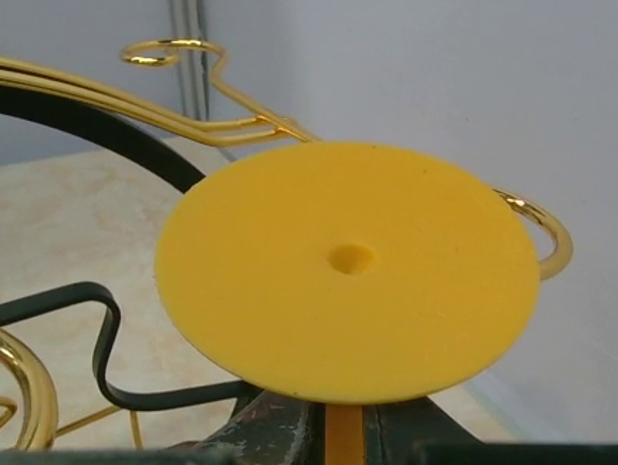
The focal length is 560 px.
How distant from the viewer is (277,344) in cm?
9.1

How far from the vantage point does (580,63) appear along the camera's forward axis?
1.020 feet

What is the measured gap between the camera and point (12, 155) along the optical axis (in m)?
0.82

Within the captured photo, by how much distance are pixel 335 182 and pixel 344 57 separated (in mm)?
444

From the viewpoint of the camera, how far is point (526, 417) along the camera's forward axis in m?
0.40

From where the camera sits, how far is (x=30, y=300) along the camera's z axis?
200 mm

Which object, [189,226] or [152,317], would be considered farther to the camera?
[152,317]

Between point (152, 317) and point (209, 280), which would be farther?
point (152, 317)

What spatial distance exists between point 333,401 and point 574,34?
0.30 meters

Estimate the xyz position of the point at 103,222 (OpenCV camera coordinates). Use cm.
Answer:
(-22.5, -1.0, 63.9)

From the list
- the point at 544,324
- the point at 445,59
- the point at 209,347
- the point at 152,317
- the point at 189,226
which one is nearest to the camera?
the point at 209,347

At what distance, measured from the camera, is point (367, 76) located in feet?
1.68

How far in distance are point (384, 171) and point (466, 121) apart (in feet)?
1.01

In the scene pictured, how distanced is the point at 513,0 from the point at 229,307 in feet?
1.07

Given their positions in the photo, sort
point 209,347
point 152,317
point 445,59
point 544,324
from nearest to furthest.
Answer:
point 209,347
point 544,324
point 445,59
point 152,317

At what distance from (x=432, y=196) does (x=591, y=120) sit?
244 millimetres

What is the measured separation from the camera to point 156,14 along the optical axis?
0.83 metres

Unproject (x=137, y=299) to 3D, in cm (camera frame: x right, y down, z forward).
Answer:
(-15.5, 6.1, 52.1)

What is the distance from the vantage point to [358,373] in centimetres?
8.7

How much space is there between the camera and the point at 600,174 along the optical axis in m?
0.32

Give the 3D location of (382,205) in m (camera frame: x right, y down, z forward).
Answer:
(0.016, -0.006, 0.118)

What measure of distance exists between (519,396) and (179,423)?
0.25 m

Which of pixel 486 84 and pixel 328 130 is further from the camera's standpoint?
pixel 328 130
